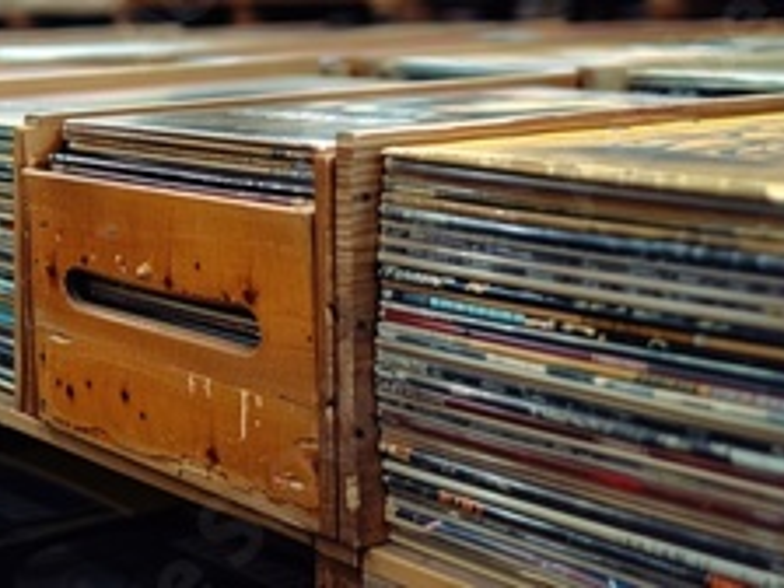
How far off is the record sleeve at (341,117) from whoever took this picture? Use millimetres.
1631 mm
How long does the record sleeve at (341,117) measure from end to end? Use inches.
13.4 in
